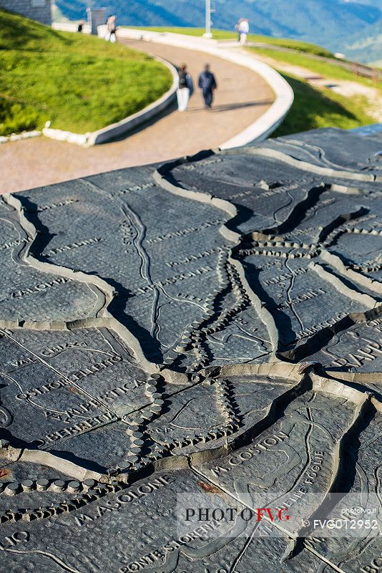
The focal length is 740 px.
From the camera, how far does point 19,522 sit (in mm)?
3994

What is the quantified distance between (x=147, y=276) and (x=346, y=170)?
3.88 metres

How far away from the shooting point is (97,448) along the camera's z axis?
4.57 m

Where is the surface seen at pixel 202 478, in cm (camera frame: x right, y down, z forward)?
(7, 114, 439)

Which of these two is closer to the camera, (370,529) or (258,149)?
(370,529)

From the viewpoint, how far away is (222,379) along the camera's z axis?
5.32 meters

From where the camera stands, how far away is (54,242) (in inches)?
286

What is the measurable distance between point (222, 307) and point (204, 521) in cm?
246

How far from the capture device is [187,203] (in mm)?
8250

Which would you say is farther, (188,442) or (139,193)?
(139,193)

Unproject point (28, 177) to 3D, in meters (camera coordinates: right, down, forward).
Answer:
(-3.15, -2.11, 14.31)

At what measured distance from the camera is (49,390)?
5.12m

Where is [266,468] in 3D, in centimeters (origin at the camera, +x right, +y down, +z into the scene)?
(46, 110, 448)

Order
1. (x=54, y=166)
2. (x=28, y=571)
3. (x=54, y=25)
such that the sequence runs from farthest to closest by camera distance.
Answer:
(x=54, y=25)
(x=54, y=166)
(x=28, y=571)

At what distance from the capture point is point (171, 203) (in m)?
8.22

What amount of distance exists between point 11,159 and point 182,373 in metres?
11.3

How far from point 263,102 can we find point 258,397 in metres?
15.9

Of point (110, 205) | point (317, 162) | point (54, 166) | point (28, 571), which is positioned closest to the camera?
point (28, 571)

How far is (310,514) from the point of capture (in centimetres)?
412

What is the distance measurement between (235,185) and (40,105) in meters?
10.7

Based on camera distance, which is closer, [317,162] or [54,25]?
[317,162]

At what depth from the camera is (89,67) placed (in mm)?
21109

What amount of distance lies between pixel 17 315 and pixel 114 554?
2665 millimetres
